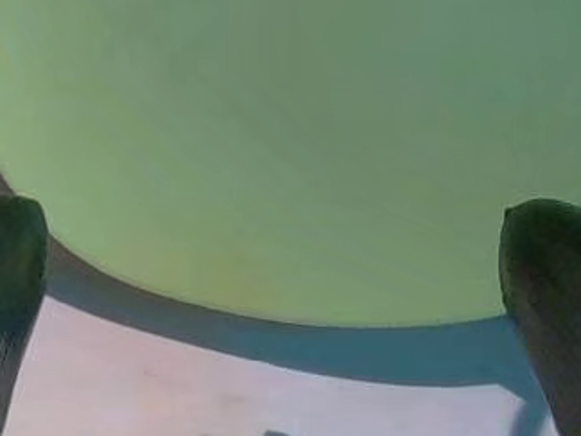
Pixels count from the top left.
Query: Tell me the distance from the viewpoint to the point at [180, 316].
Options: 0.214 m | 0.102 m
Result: 0.214 m
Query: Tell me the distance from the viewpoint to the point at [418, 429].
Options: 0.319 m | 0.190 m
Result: 0.190 m
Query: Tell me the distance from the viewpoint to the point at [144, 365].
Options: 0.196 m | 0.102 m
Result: 0.196 m
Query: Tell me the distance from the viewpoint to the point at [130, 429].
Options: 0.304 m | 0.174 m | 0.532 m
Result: 0.174 m
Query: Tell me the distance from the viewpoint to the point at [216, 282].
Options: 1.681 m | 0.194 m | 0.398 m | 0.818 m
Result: 0.194 m
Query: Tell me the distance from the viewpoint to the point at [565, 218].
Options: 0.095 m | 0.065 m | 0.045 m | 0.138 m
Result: 0.095 m
